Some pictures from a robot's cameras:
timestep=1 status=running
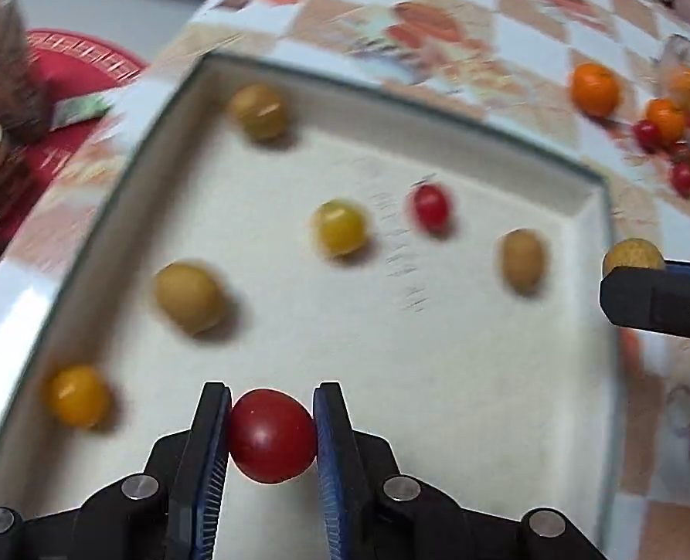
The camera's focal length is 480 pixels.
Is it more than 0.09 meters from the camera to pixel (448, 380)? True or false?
True.

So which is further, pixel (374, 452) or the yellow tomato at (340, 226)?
The yellow tomato at (340, 226).

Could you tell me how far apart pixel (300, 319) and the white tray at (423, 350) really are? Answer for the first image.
0.051 meters.

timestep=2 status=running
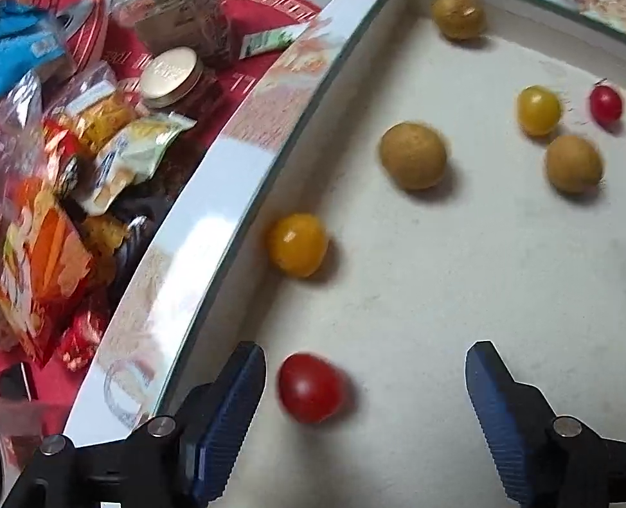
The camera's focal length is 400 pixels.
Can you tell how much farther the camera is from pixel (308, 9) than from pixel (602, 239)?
0.341 meters.

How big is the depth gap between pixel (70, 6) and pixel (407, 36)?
0.298 meters.

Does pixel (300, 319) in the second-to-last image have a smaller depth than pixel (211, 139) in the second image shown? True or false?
True.

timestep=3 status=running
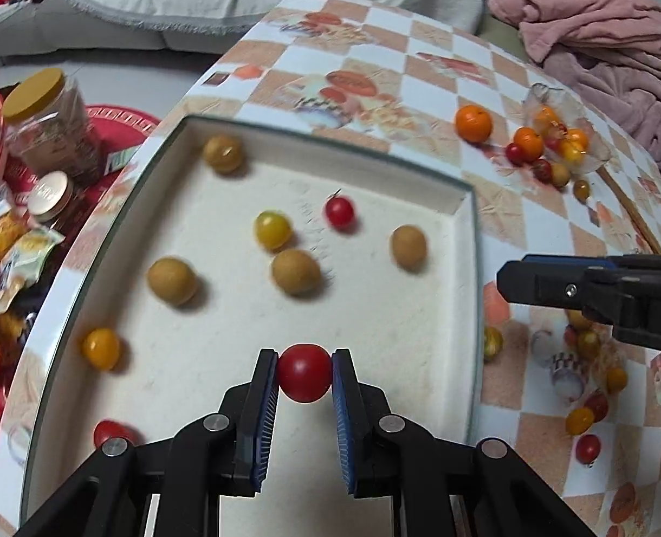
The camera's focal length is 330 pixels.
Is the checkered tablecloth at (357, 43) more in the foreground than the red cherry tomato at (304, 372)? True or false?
False.

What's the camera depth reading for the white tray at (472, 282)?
0.185 meters.

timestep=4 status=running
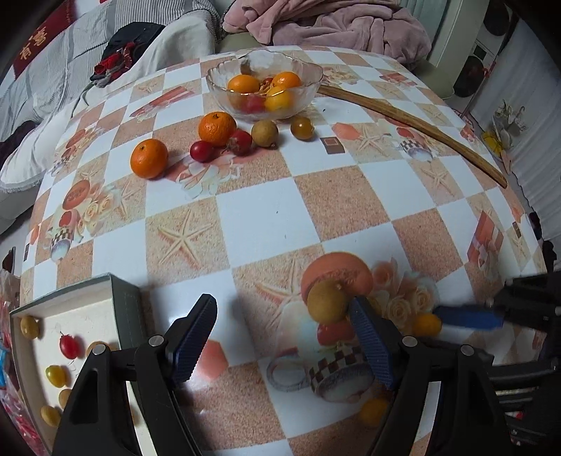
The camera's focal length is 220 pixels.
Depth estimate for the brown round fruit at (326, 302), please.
0.119 meters.

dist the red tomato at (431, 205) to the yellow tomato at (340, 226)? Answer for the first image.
0.044 meters.

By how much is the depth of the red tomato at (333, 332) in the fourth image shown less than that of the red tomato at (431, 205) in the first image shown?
0.071 meters.

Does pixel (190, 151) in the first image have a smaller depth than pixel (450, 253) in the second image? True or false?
False.

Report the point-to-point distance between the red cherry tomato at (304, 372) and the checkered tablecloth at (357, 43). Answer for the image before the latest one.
0.393 meters.

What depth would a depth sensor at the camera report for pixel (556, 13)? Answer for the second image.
0.149 meters.

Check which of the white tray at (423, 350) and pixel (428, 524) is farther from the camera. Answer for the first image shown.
The white tray at (423, 350).

